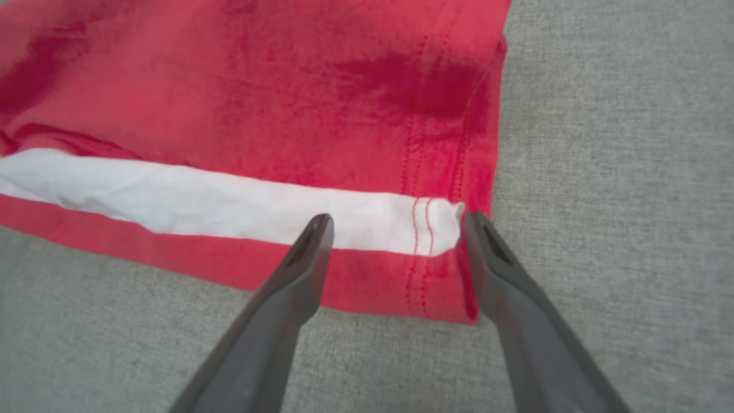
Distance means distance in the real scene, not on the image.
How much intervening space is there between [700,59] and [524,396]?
0.452 ft

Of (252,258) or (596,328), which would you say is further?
(252,258)

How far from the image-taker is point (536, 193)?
0.361ft

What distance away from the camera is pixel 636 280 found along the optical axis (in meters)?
0.091

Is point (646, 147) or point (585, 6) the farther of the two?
point (585, 6)

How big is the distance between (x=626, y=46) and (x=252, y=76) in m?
0.144

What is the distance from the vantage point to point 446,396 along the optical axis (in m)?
0.099

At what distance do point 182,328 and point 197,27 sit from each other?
0.116m

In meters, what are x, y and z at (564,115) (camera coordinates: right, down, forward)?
(0.074, -0.034, 0.117)

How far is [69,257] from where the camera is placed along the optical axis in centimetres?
18.5

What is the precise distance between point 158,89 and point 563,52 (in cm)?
16.3

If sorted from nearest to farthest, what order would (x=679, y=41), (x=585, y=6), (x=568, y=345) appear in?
1. (x=568, y=345)
2. (x=679, y=41)
3. (x=585, y=6)

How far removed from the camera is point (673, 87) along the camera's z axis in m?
0.108

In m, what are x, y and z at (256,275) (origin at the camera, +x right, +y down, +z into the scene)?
(-0.040, 0.025, 0.123)

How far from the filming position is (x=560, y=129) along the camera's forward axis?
11.6 cm

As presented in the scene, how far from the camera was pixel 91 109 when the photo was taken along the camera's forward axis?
5.60 inches

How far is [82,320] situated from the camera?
0.165 m

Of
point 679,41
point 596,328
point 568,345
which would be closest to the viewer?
point 568,345

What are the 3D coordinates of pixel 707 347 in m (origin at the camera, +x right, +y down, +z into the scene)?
(0.092, 0.038, 0.081)

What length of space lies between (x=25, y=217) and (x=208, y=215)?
0.114 m

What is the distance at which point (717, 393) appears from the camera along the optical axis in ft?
0.252

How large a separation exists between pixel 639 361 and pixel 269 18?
146 mm

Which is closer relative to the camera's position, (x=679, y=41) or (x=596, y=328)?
(x=596, y=328)
